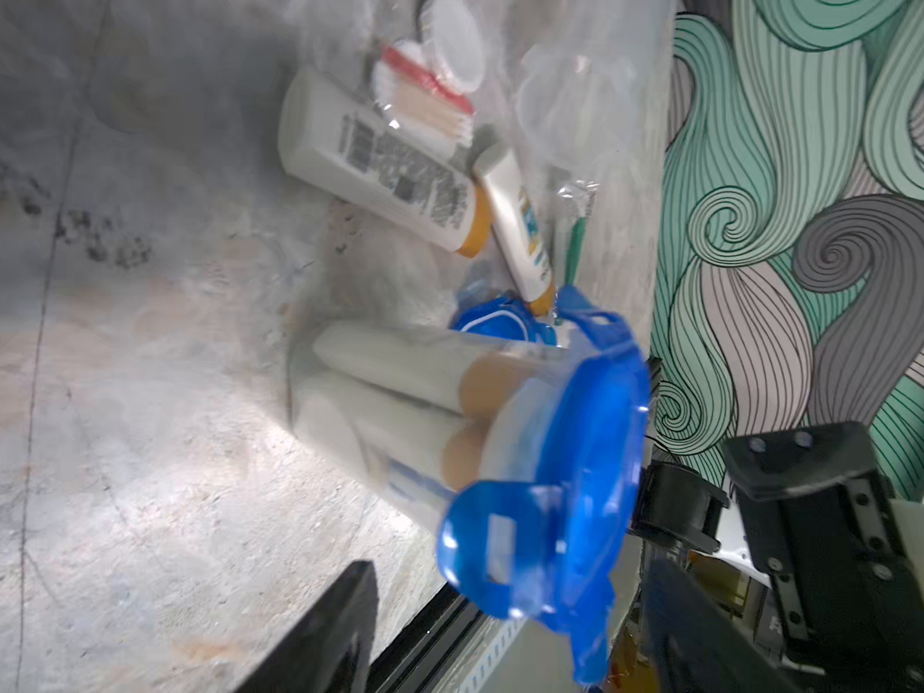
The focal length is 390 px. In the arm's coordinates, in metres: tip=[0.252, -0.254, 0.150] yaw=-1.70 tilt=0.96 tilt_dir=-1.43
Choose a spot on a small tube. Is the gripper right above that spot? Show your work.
Small tube: at (518, 229)
Going straight down, the gripper lands at: (510, 573)
Offset right in the picture: about 0.165 m
Offset up in the picture: about 0.084 m
Picture right, in the arm's axes = (cos(yaw), sin(yaw)) = (cos(-1.70), sin(-1.70)) = (-0.129, -0.992)
Picture up, in the arm's axes = (-sin(yaw), cos(yaw)) = (0.992, -0.129)
Move = offset right * picture right + offset up * picture up = 0.165 * (-0.129, -0.992) + 0.084 * (0.992, -0.129) = (0.062, -0.175) m
New position = tip + move = (0.252, -0.254) + (0.062, -0.175) = (0.314, -0.429) m
Length of the move = sqrt(0.062^2 + (-0.175)^2) = 0.186 m
Lined up (within 0.02 m)? 0.186 >= 0.02, so no
